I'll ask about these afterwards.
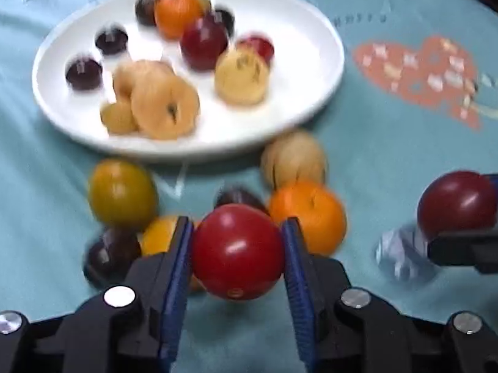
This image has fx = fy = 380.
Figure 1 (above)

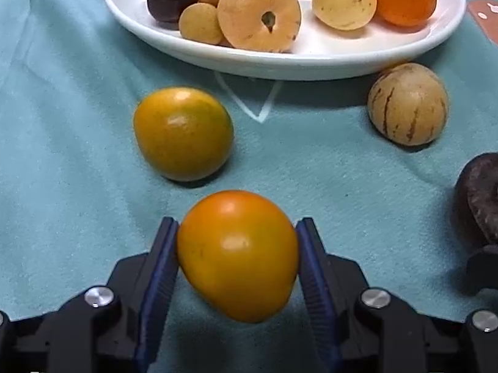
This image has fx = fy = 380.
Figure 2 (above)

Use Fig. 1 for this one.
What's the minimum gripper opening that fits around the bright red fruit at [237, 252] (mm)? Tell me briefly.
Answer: Around 30 millimetres across.
